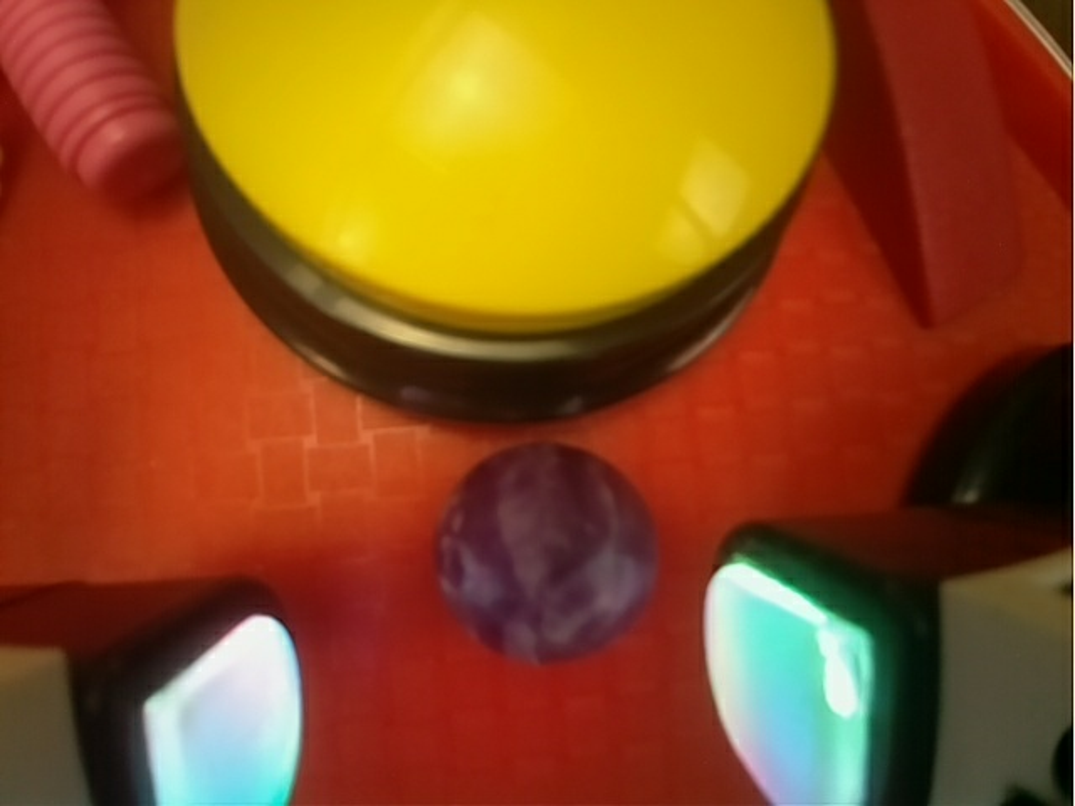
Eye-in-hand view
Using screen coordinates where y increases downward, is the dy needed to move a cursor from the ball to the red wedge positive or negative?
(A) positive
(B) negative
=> (B) negative
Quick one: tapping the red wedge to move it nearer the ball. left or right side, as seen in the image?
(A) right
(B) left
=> (A) right
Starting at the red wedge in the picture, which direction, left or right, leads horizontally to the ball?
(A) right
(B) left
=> (B) left
